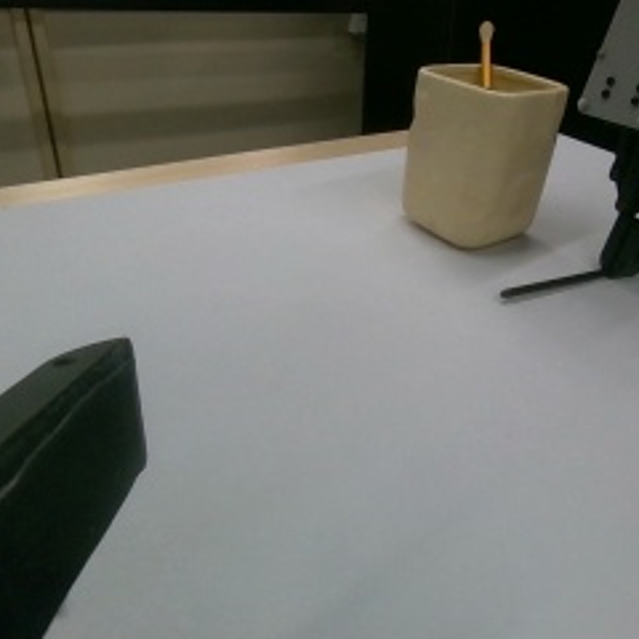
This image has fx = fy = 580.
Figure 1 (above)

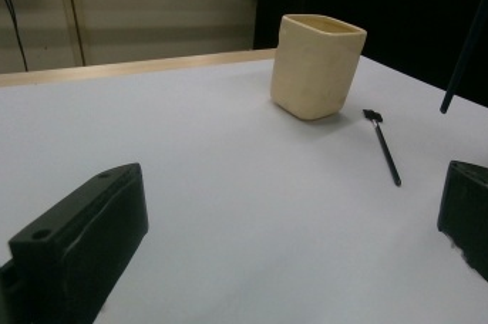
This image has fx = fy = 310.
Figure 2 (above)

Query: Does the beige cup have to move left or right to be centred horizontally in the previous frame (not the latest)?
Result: left
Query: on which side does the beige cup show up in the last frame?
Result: right
